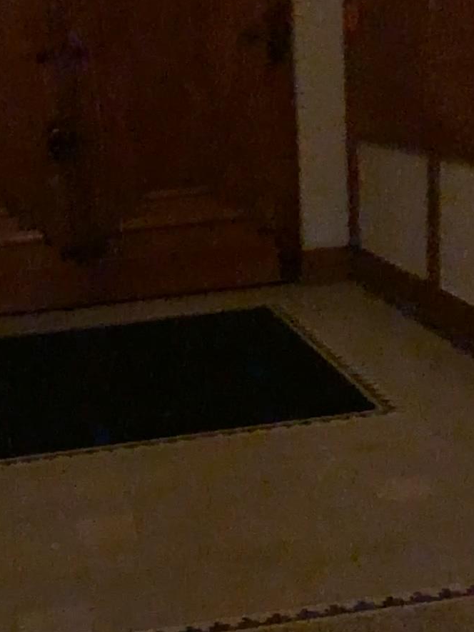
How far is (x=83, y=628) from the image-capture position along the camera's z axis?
300cm

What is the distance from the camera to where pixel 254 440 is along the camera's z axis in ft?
14.1

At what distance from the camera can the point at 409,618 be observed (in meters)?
2.95

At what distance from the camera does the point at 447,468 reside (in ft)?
12.9

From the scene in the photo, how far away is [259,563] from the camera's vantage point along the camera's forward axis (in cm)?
331
